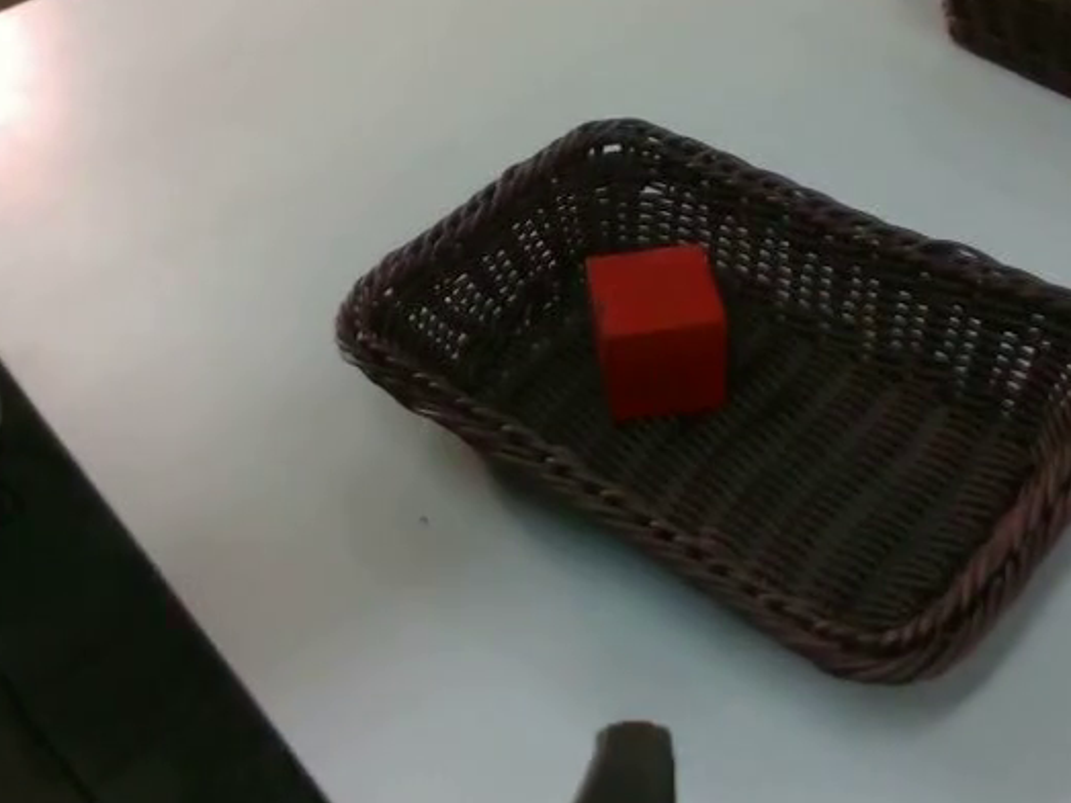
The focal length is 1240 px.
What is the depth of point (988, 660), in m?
0.448
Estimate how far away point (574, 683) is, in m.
0.455
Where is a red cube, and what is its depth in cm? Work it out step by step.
Position in the image: (658, 310)
Edges: (650, 251), (671, 414)
Apparent span = √((671 − 650)² + (414 − 251)²) = 164 px
Real span ≈ 6.8 cm
Distance = focal length × real span ÷ apparent span = 1240 × 6.8 ÷ 164 = 51.4 cm
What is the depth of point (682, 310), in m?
0.493
